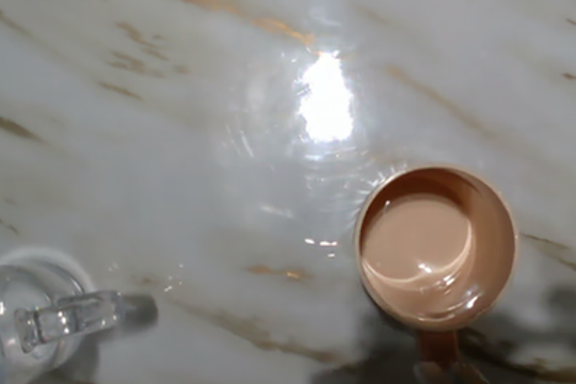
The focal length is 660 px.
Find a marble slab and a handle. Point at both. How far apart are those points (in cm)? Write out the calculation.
Marble slab: at (149, 117), depth: about 42.6 cm
Handle: at (85, 313), depth: about 35.9 cm
Gap across the image: about 11.9 cm
Depth gap = 42.6 - 35.9 = 6.7 cm
Distance = sqrt(gap across the image^2 + depth gap^2) = sqrt(11.9^2 + 6.7^2) = 13.7 cm
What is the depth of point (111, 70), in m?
0.425
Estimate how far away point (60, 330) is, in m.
0.352
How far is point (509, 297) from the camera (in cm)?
42.9
